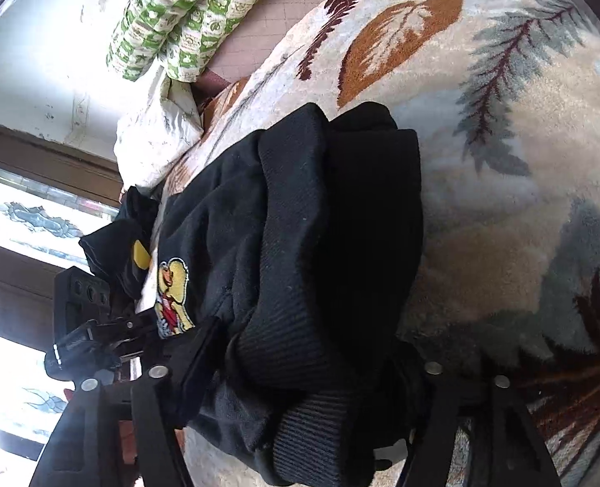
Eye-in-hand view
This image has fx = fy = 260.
Check which of the spot at (162, 132) and the spot at (304, 342) is farther from the camera.
the spot at (162, 132)

how far away is the spot at (276, 422) from the camera in this shot
2.6 in

I need the actual distance from the spot at (304, 342) to the spot at (276, 422), not the on-screen one.
1.2 in

Report the depth value at the spot at (358, 96).
6.8 in

How far back from the lens is the spot at (424, 286)?
4.0 in

What distance separates the spot at (168, 142) from the camera?
19.0 in

